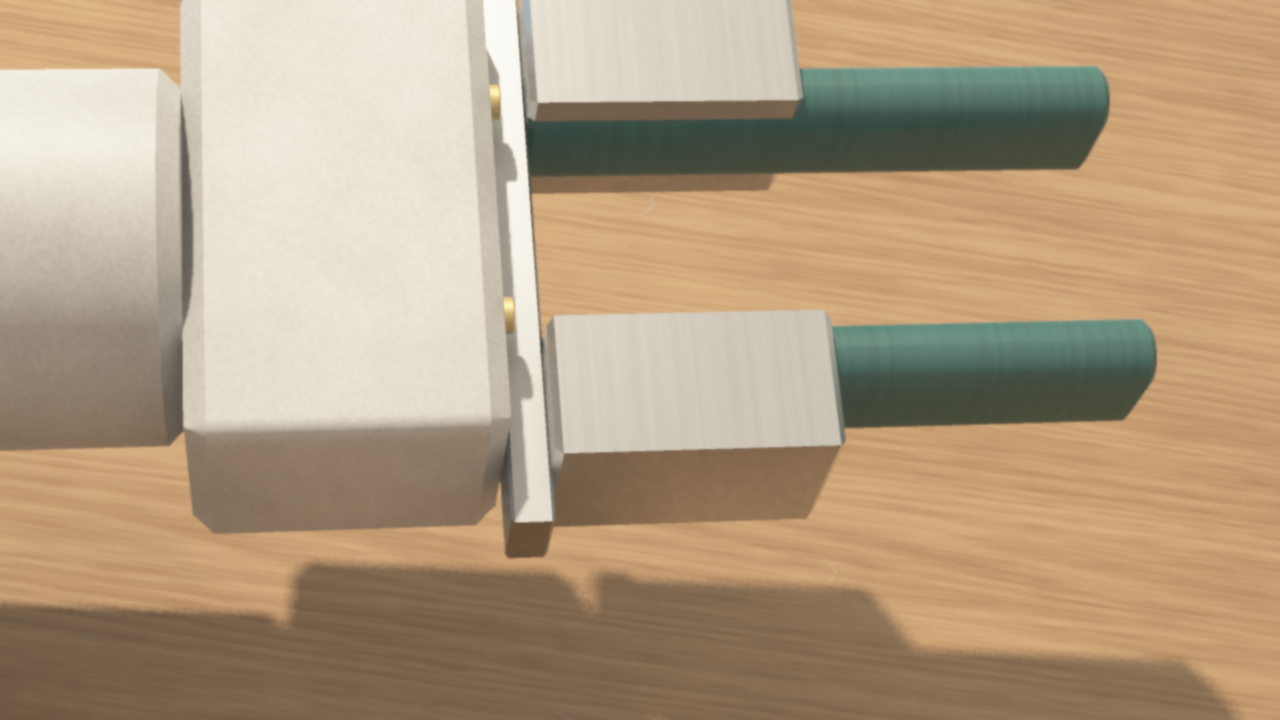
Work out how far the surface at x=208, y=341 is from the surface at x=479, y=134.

4.9 centimetres

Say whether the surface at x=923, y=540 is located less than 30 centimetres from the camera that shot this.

Nope

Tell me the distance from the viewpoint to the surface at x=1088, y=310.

52.9 centimetres

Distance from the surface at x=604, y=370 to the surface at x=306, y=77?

5.9 centimetres

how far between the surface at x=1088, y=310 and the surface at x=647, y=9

18.3 centimetres

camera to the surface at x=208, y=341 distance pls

34.0 centimetres

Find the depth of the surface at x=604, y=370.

35.0 centimetres

